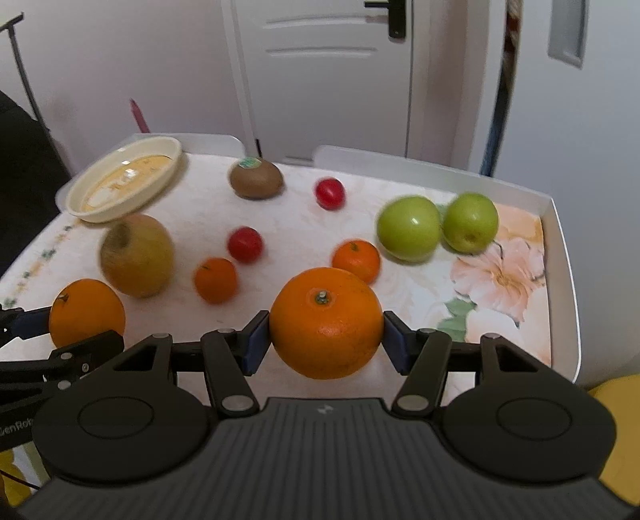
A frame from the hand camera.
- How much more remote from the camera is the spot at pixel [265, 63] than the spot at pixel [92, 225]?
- Something like 781 mm.
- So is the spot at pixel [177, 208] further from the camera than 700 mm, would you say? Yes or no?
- no
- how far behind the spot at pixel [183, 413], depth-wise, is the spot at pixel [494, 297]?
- Looks like 157 mm.
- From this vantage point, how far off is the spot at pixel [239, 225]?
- It's roughly 287 mm from the lens.
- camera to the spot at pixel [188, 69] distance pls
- I'd say 935 mm.
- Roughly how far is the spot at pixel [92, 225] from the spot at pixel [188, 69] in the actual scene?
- Straight line: 948 mm.
